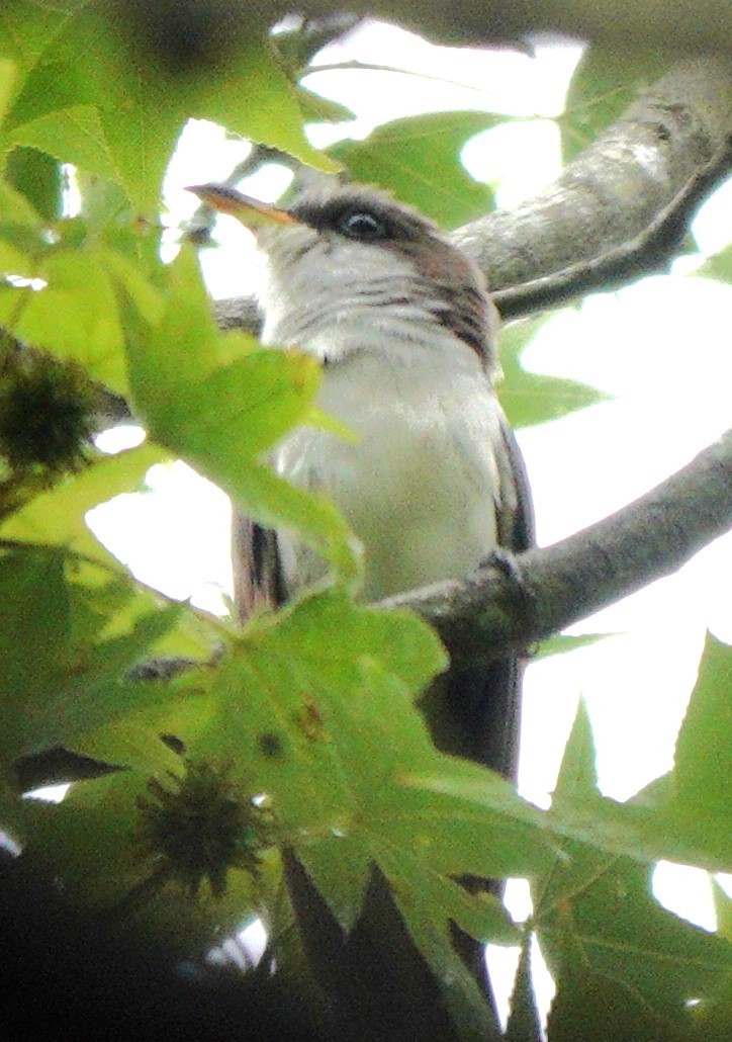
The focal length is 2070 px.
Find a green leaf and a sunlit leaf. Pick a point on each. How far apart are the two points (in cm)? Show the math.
Green leaf: at (363, 764), depth: about 49.5 cm
Sunlit leaf: at (232, 411), depth: about 48.4 cm
Gap in the image plane: about 8.9 cm
Depth gap = 49.5 - 48.4 = 1.1 cm
Total distance = sqrt(gap in the image plane^2 + depth gap^2) = sqrt(8.9^2 + 1.1^2) = 9.0 cm
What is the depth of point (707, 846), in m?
0.516
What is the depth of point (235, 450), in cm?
48.5
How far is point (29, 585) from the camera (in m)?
0.503
